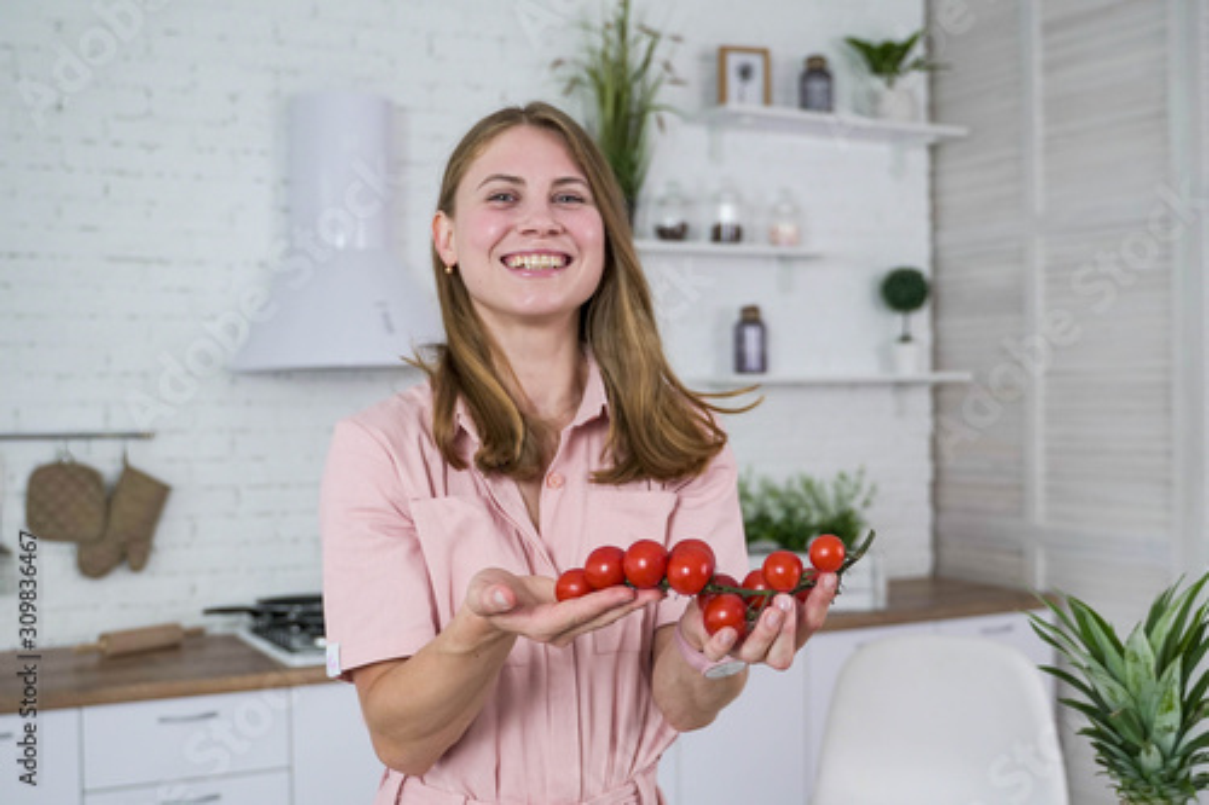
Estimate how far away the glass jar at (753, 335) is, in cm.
419.9
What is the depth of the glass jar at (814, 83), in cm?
428.9
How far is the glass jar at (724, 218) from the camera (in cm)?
416.8
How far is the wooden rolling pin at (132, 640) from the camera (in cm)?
324.0
